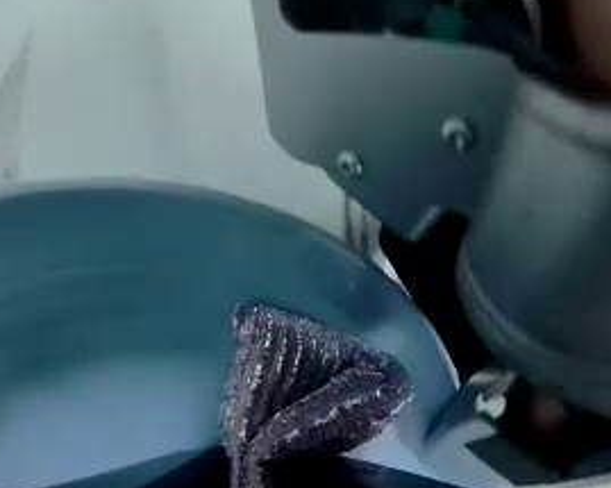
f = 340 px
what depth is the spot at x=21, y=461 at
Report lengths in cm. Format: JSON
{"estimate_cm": 6.7}
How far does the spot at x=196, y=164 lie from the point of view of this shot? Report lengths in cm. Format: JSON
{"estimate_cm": 10.2}
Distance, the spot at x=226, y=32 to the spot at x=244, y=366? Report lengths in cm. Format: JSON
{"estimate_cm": 10.9}
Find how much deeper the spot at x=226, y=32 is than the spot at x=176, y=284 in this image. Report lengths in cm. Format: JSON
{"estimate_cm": 2.4}
